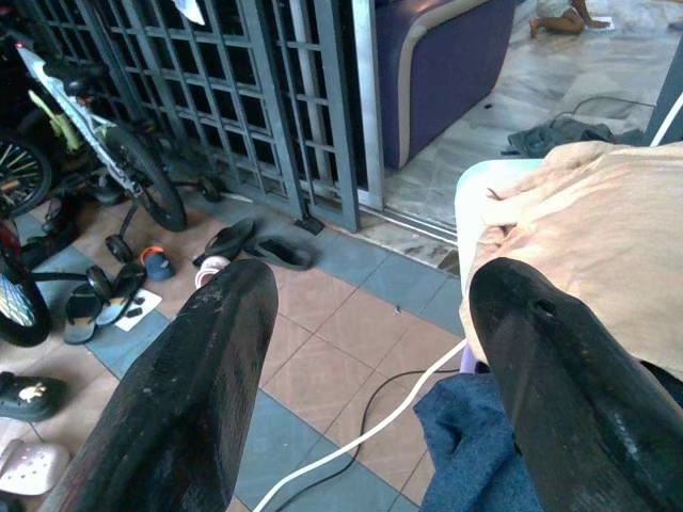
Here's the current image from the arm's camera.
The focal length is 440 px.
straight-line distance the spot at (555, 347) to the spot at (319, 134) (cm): 116.3
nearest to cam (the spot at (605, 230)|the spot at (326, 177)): spot at (605, 230)
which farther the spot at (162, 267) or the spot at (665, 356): spot at (162, 267)
